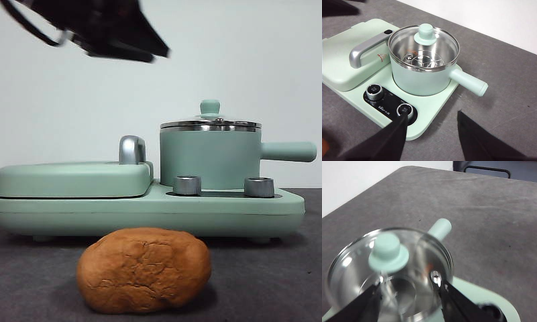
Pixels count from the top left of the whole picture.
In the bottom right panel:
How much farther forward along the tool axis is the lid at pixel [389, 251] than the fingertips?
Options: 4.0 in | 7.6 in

4.0 in

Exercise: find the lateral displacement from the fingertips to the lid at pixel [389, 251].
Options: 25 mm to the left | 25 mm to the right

25 mm to the left

